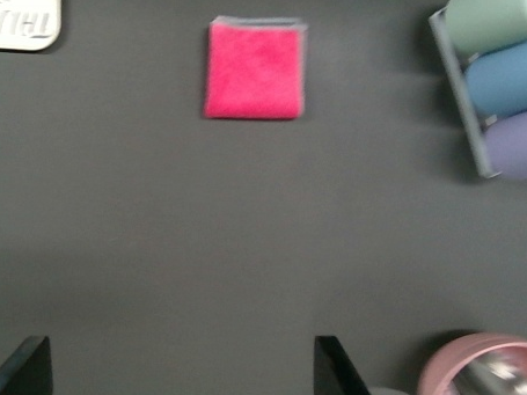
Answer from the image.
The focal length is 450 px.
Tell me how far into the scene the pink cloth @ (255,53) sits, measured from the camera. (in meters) 0.551 meters
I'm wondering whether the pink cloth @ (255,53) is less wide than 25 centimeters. Yes
